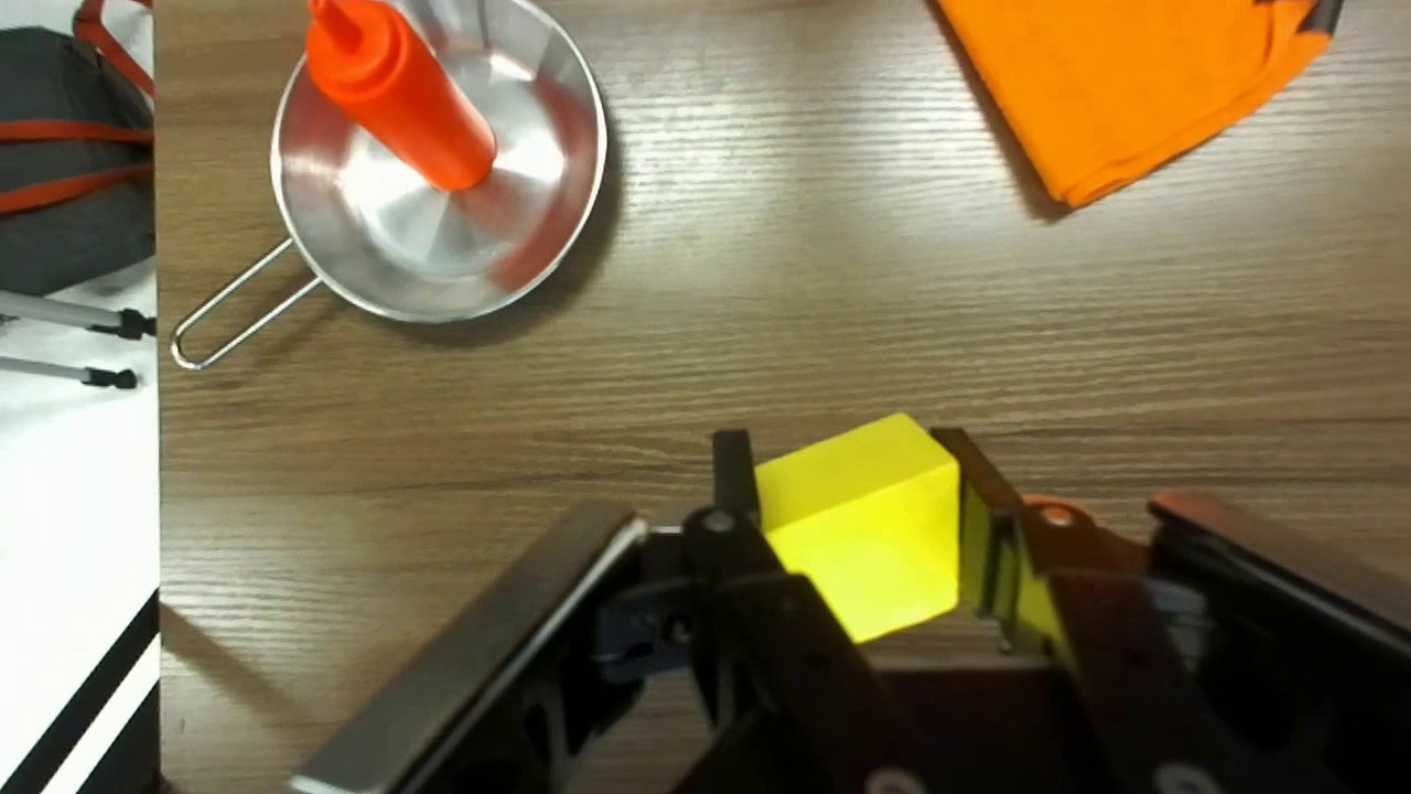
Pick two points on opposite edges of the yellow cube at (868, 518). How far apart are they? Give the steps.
Real span ~ 3.9 cm
Opposite edges: (838, 435), (909, 626)
Span in pixels = sqrt((909 - 838)**2 + (626 - 435)**2) = 204 px
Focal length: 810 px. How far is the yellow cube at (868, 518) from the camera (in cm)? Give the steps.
Depth = focal length * real span / span in pixels = 810 * 3.9 / 204 = 15.5 cm
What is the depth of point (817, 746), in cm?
7.3
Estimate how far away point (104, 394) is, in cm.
110.4
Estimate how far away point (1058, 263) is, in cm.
32.0
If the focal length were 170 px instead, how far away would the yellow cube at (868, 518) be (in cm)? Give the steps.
Depth = focal length * real span / span in pixels = 170 * 3.9 / 204 = 3.2 cm
